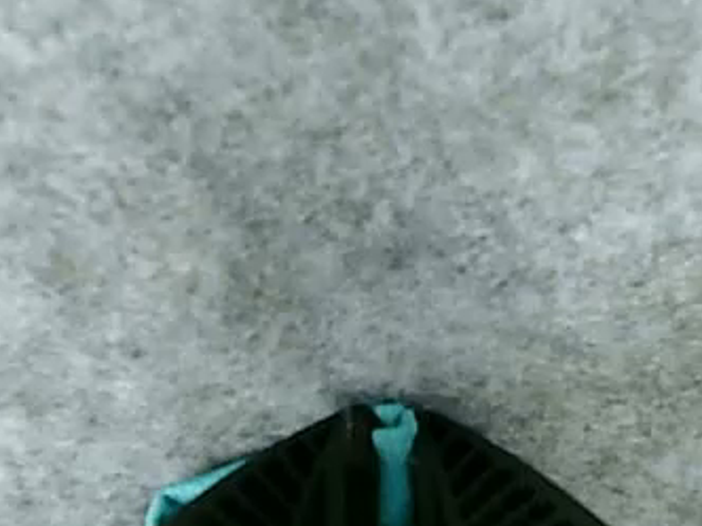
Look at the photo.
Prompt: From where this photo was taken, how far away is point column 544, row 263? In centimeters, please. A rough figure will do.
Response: Approximately 12 cm

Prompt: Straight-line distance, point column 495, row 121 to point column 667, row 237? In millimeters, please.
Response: Approximately 26 mm

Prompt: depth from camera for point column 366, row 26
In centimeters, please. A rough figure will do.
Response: Approximately 10 cm

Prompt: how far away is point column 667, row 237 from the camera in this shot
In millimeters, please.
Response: Approximately 113 mm

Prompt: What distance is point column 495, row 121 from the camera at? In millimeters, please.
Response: Approximately 108 mm

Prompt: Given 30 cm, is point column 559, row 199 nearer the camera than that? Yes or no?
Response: Yes

